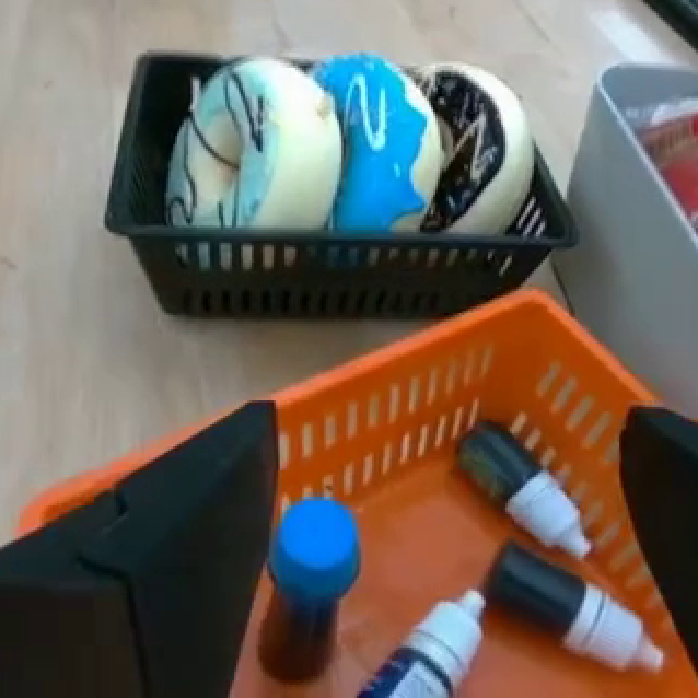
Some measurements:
Going by the picture, should the orange basket at pixel column 508, row 366 be shifted left or right to make it more off-centre? Answer: Right.
If you crop this photo a little at a time from the bottom edge, which of the bottle at pixel column 497, row 464 or the white cap at pixel column 445, row 635 gets cut off first? Answer: The white cap.
